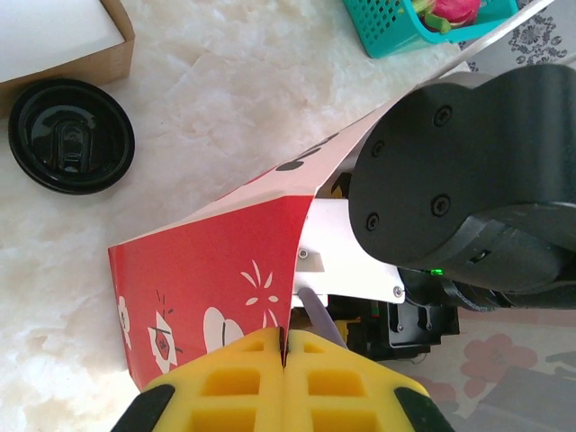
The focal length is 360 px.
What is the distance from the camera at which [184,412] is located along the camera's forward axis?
0.187 feet

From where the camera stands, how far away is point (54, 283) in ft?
0.941

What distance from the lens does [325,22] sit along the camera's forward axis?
483mm

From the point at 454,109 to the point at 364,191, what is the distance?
0.130 ft

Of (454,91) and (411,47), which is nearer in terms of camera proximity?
(454,91)

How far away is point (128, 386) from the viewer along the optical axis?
298 millimetres

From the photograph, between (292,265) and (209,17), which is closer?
(292,265)

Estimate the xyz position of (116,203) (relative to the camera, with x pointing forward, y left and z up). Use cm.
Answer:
(32.0, 15.0, 1.4)

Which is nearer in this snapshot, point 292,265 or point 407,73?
point 292,265

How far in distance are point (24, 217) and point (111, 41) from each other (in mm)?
166

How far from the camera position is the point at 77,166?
11.44 inches

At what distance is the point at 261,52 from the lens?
0.424m

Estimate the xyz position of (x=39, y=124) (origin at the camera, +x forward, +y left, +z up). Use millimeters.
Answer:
(275, 191, 74)

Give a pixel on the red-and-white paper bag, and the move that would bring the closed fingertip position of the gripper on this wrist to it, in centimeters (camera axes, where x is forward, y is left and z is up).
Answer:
(208, 280), offset (3.8, 2.8, 1.1)

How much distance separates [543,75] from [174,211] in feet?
1.020

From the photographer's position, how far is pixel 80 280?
296mm

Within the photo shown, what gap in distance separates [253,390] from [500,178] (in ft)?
0.237

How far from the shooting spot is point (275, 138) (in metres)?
0.412
